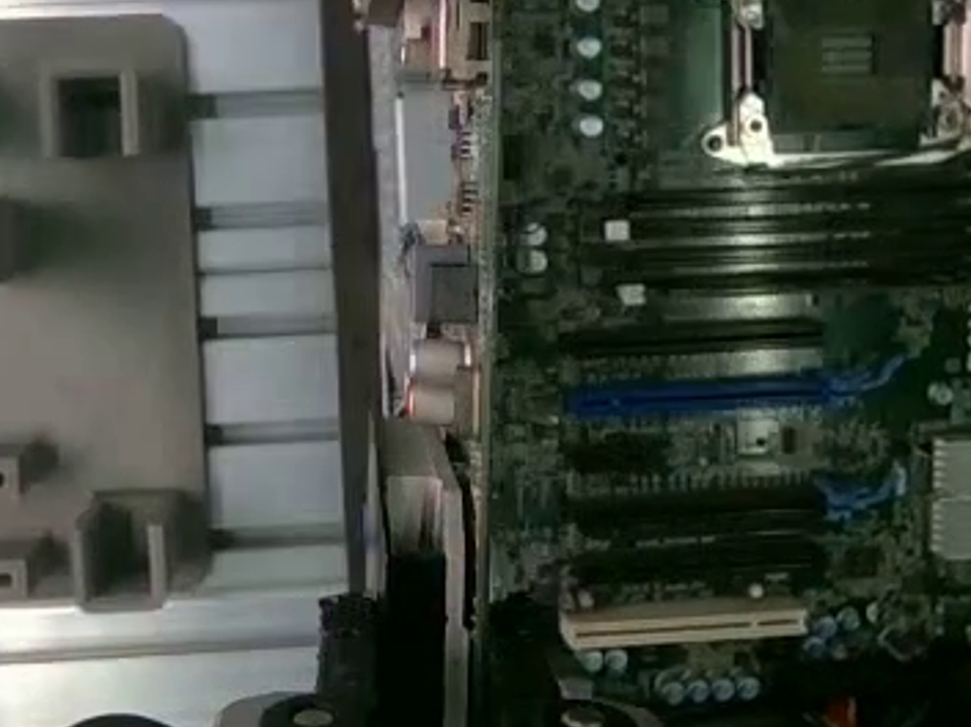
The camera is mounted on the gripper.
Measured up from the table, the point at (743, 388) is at 18 mm.
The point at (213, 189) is 0 mm above the table.
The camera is 392 mm above the table.
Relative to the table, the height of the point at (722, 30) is 17 mm.
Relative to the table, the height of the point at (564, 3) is 17 mm.
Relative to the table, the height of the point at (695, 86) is 16 mm.
